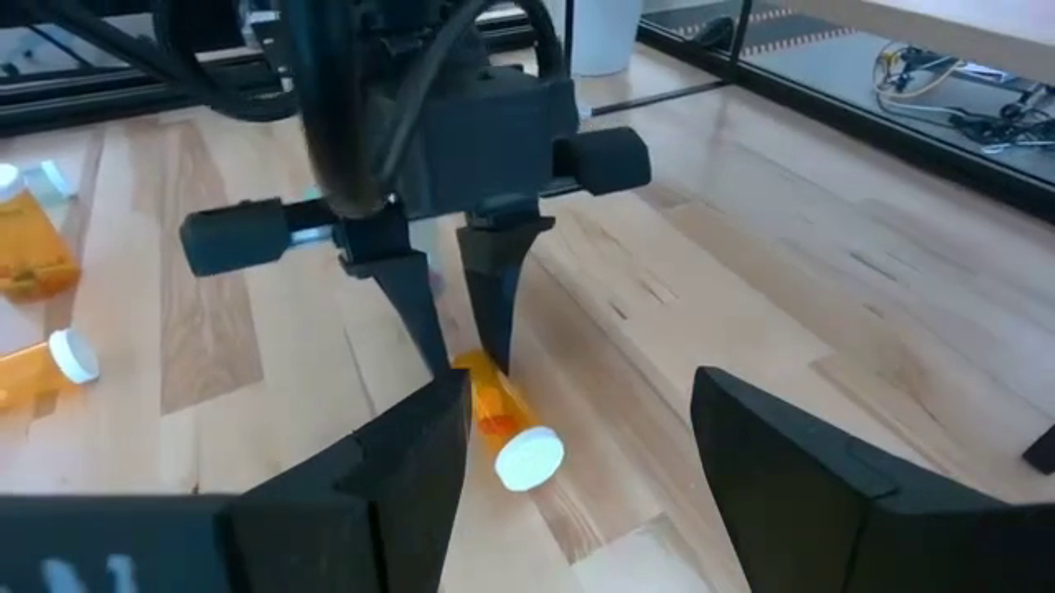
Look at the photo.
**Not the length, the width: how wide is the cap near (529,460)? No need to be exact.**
About 3 cm.

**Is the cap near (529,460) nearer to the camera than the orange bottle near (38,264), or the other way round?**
The cap.

